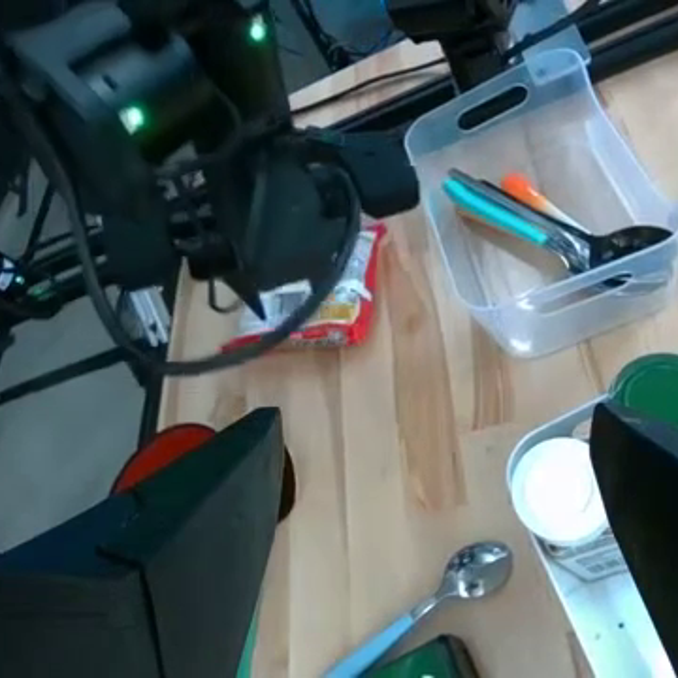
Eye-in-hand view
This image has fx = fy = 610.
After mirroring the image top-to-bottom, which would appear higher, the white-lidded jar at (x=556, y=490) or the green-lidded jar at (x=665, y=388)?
The white-lidded jar
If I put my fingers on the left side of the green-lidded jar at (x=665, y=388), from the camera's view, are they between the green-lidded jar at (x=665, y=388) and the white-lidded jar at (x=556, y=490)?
Yes
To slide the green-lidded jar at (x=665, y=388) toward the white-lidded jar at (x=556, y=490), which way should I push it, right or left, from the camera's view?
Left
